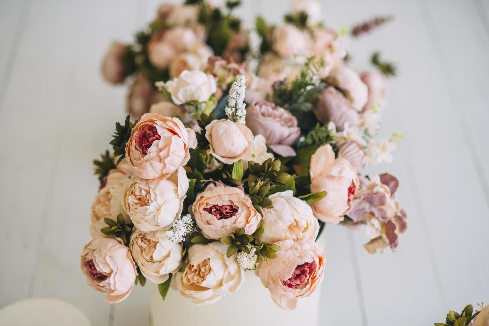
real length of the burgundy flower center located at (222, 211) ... 2.7 cm
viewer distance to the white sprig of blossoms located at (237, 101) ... 48.3 cm
